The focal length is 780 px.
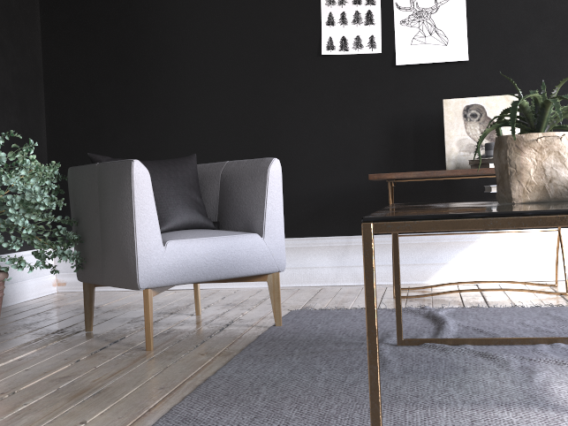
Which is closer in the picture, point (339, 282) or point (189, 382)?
point (189, 382)

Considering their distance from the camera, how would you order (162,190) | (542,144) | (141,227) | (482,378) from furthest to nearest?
1. (162,190)
2. (141,227)
3. (482,378)
4. (542,144)

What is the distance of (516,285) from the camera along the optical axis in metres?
4.81

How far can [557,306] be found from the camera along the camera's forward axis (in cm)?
390

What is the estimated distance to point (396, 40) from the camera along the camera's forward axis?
5124mm

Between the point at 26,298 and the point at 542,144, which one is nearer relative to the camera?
the point at 542,144

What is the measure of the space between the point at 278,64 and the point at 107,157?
1934mm

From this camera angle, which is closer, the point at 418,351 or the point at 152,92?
the point at 418,351

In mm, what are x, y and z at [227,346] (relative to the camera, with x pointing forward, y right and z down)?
(3278, -237, 560)

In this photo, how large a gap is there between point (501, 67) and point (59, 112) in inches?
120

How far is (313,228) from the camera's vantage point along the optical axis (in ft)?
17.3

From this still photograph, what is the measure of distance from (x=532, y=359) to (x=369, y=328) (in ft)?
4.17

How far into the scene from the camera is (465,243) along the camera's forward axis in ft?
16.6

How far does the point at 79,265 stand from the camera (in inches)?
143

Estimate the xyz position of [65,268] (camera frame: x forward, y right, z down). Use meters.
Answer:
(5.57, -1.56, 0.40)

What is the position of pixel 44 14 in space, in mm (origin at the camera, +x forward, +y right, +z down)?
(5559, -1715, -1420)

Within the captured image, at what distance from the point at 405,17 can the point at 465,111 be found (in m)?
0.80

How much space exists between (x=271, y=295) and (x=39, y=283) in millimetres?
2304

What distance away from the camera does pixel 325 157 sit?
17.2 feet

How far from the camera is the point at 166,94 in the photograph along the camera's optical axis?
17.8 feet

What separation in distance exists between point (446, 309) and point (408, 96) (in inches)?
68.6

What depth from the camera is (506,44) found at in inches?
197

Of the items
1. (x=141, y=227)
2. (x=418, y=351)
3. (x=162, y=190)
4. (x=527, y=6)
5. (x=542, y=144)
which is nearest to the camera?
(x=542, y=144)
